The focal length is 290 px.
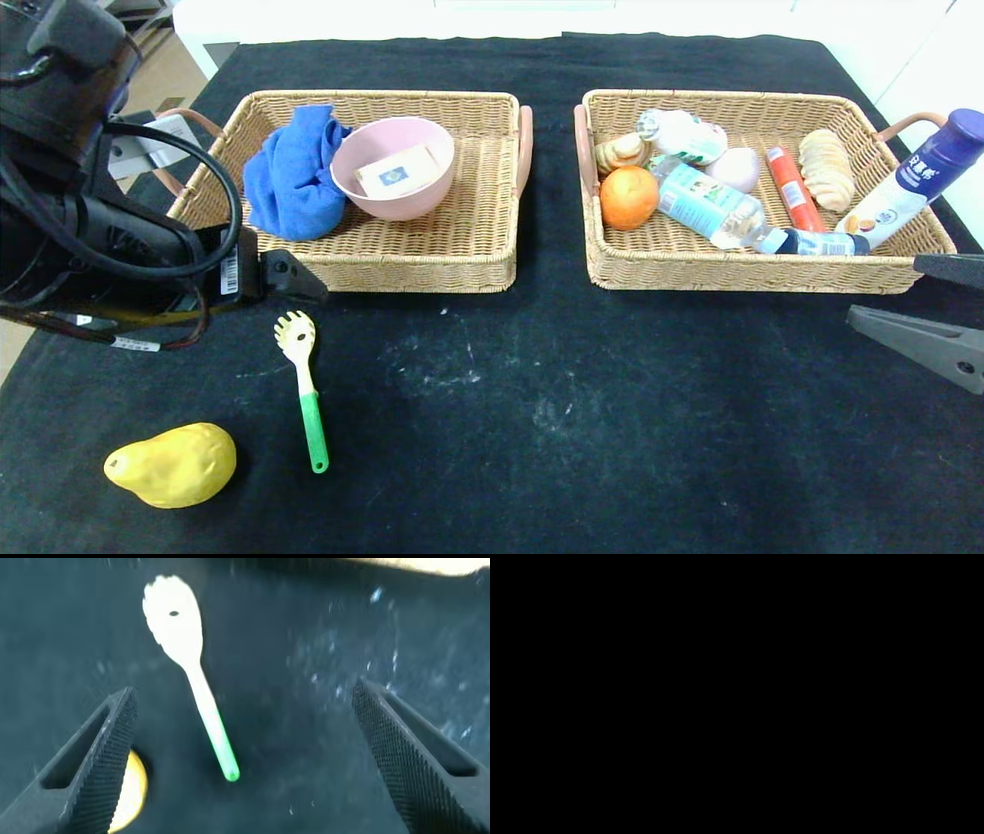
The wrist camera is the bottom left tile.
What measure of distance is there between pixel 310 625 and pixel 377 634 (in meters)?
0.06

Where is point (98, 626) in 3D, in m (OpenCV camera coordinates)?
(-0.108, -0.051, 0.208)

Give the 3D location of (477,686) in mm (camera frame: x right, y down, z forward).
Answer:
(216, -8, 292)

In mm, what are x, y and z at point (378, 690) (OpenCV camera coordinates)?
(48, -2, 111)

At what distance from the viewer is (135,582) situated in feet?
0.67

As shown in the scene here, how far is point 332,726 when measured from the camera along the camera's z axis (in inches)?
10.88

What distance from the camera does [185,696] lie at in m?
0.24

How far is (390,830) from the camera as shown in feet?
1.10

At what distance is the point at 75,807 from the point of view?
0.07 m

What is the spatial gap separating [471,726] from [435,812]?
28.8cm

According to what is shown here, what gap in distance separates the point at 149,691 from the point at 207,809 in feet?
0.42

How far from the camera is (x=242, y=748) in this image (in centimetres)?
26.6

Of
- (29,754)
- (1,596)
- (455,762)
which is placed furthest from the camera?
(29,754)

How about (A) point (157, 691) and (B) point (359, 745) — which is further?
(B) point (359, 745)

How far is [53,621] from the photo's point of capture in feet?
0.66

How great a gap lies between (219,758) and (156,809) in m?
0.08

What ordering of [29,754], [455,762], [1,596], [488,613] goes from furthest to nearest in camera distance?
[488,613] > [29,754] > [1,596] > [455,762]

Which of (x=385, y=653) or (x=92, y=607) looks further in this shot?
(x=385, y=653)

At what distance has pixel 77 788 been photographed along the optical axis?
70 millimetres

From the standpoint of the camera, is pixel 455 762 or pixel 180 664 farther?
pixel 180 664

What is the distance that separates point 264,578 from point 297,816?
0.23 m

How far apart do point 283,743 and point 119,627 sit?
17.0 centimetres

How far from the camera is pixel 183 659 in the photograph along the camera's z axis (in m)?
0.22
